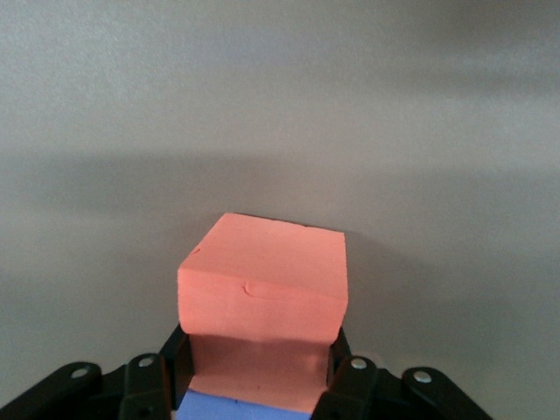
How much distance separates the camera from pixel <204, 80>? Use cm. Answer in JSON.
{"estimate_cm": 16}

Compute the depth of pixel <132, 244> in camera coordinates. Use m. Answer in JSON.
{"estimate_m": 0.18}

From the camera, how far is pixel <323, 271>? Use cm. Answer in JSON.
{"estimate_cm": 13}

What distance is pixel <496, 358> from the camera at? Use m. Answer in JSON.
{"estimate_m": 0.19}

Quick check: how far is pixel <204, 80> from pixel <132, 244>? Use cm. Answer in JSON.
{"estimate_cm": 9}

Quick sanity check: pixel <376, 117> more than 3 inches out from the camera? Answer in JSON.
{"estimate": true}

